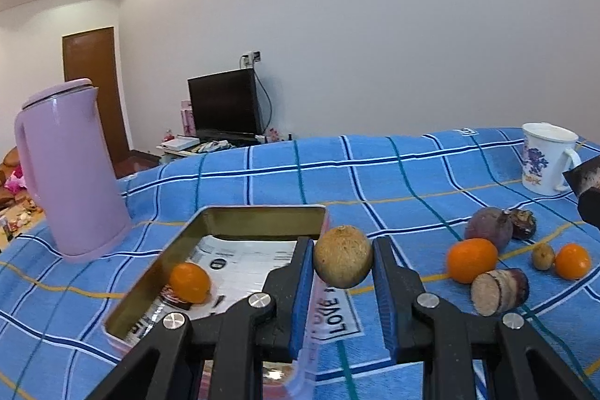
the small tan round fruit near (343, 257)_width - 24 millimeters.
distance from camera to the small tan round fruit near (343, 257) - 106 millimeters.
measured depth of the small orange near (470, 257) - 217 millimeters.
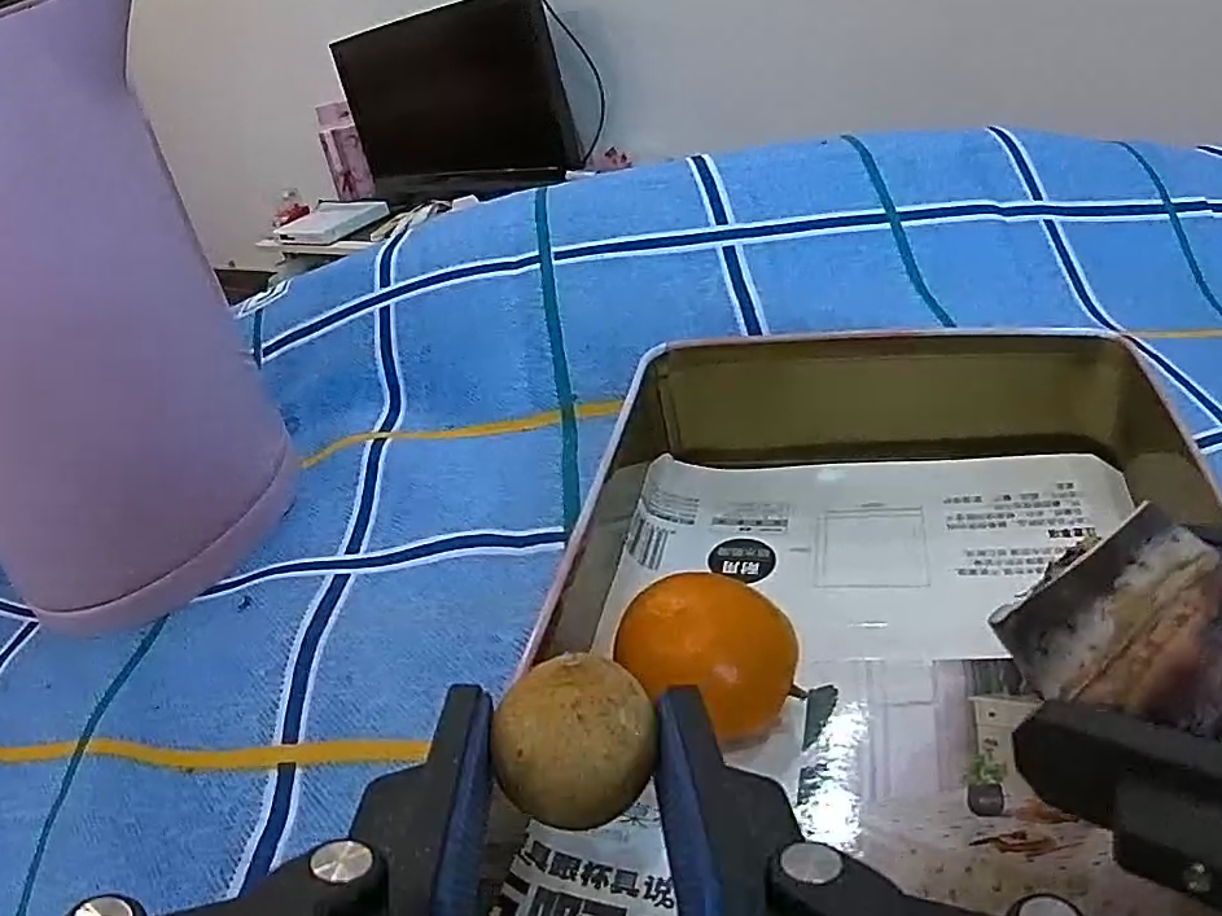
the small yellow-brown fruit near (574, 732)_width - 23 millimeters.
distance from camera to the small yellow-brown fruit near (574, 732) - 106 millimeters.
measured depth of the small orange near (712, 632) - 159 millimeters.
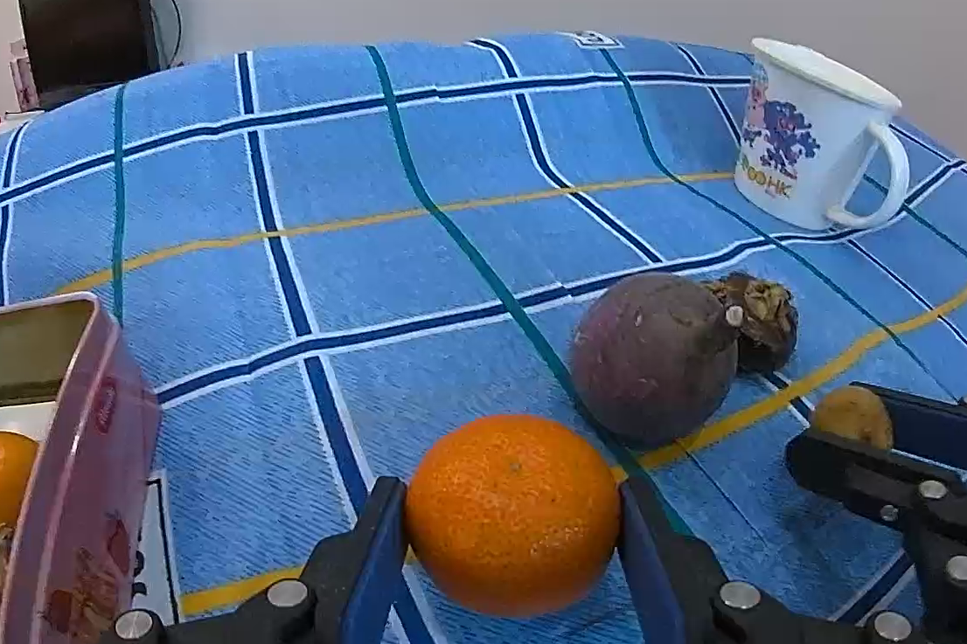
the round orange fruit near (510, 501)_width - 44 millimeters.
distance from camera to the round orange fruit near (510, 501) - 100 millimeters.
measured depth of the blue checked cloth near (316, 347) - 177 millimeters.
